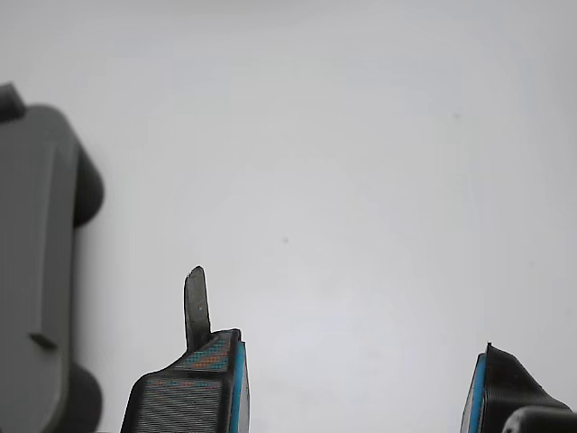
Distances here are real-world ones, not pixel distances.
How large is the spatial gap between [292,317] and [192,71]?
163 millimetres

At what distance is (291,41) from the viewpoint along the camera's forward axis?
36.3cm

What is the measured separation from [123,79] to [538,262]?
10.33 inches

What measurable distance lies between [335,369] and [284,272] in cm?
5.4

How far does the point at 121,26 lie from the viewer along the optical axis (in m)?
0.380

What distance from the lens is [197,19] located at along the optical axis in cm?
37.7

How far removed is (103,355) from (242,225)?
9.7cm

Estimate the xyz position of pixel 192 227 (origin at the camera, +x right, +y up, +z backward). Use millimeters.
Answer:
(-54, 2, -313)

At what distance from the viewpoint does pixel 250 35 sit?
1.206ft

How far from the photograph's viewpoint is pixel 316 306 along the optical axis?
0.956ft

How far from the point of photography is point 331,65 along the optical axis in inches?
13.90

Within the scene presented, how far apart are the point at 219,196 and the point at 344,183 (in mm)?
65

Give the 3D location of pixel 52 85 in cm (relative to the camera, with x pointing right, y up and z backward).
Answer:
(-15.9, 9.4, -36.2)

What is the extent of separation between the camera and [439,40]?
0.358 metres

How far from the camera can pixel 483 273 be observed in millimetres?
293

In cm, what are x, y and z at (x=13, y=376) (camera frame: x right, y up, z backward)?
(-12.4, -6.3, -23.4)

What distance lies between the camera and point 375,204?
0.312 meters

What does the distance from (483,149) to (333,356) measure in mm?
139
